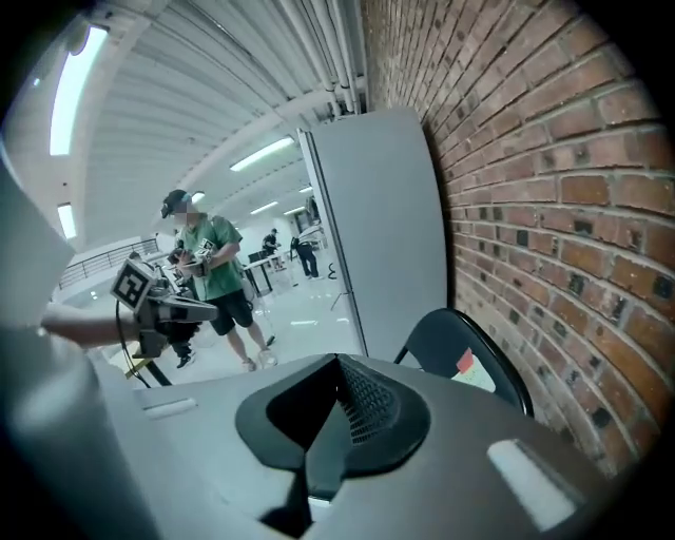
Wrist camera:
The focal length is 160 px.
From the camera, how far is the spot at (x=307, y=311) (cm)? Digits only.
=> 229.1
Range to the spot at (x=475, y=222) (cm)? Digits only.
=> 45.9
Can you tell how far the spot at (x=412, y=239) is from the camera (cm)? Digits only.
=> 67.9
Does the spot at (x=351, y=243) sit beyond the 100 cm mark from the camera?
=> no
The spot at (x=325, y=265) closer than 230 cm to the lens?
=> no
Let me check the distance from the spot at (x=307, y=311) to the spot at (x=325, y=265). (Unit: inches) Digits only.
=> 63.9
